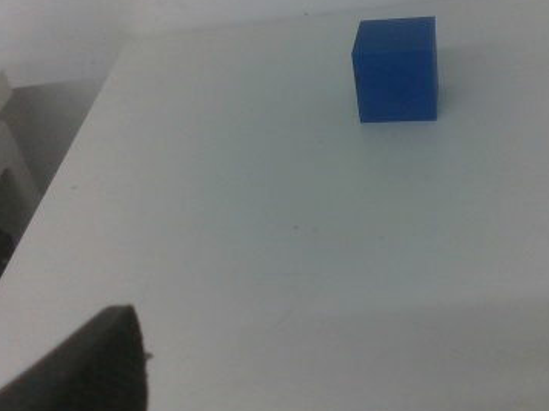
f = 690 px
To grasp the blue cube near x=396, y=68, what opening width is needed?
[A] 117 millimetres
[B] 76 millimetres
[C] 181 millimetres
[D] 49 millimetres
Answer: [D]
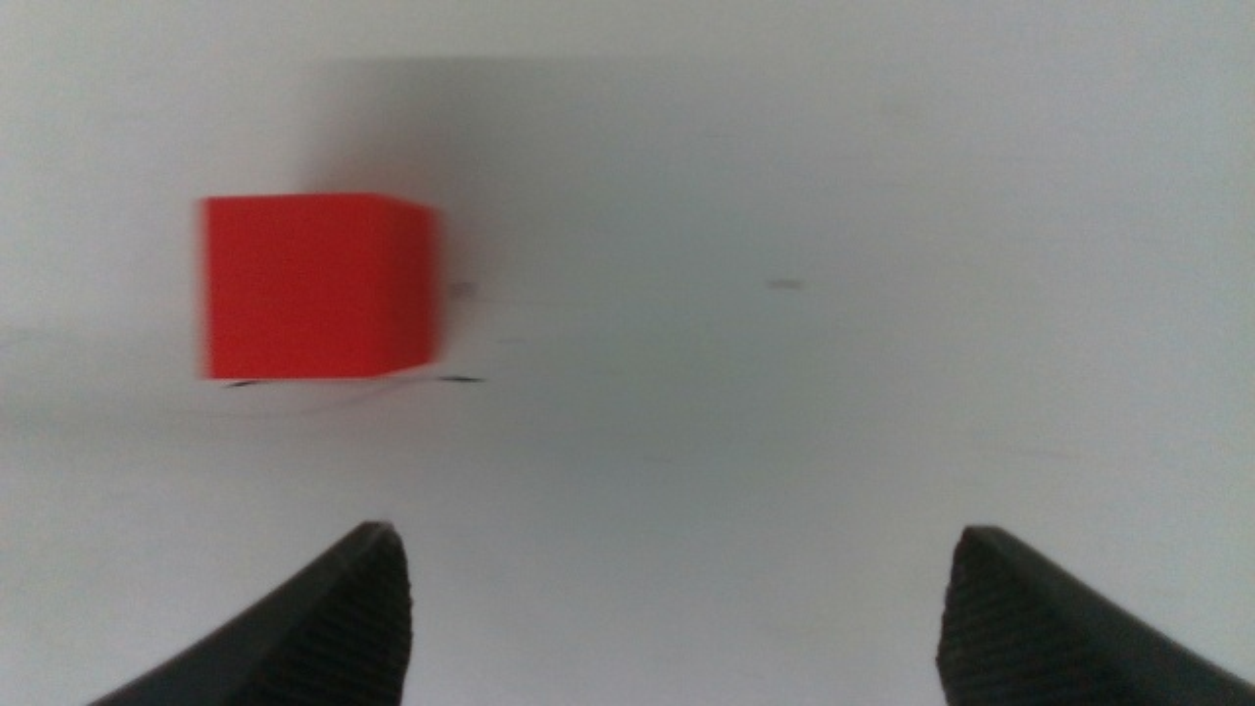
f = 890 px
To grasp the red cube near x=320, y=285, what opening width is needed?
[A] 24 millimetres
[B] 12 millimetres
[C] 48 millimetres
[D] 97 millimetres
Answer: [C]
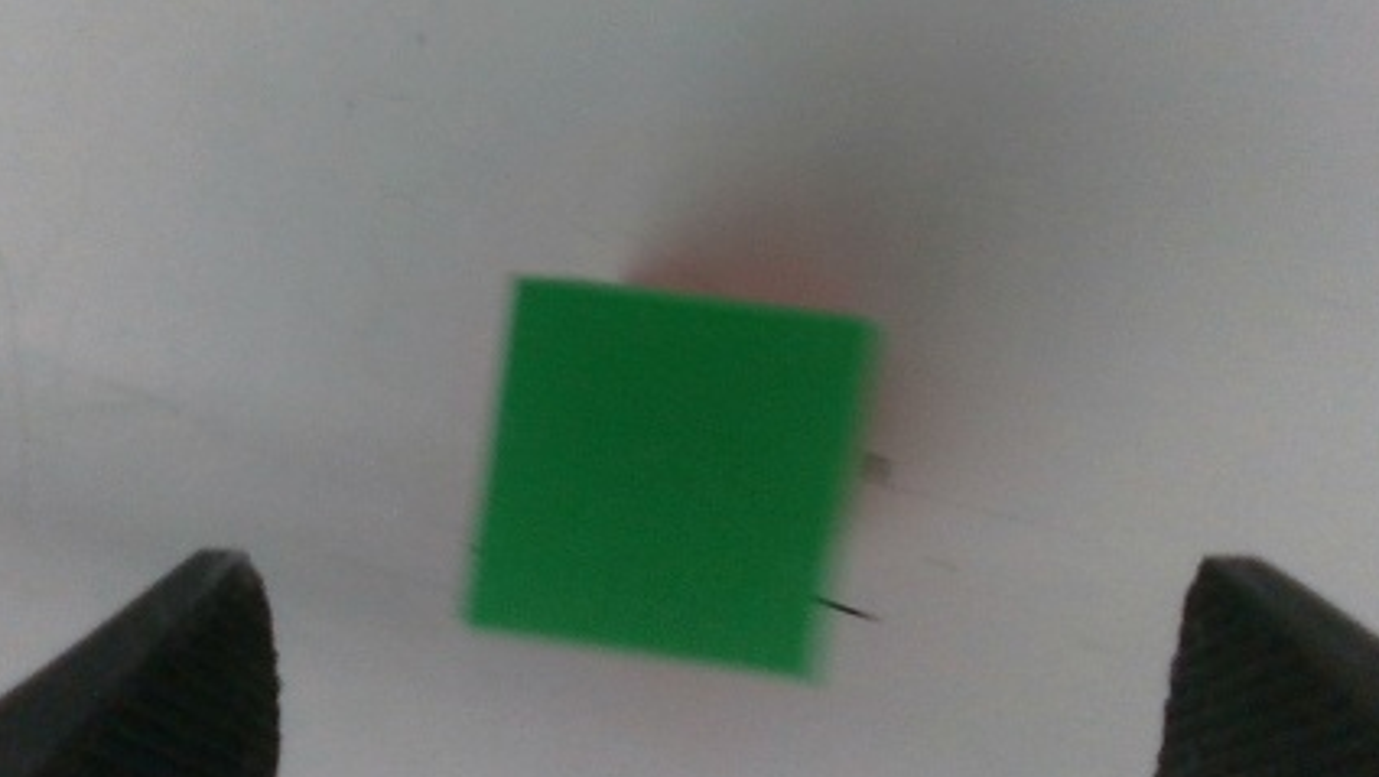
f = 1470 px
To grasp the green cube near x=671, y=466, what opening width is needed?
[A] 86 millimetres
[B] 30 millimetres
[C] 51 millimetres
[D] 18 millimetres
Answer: [C]
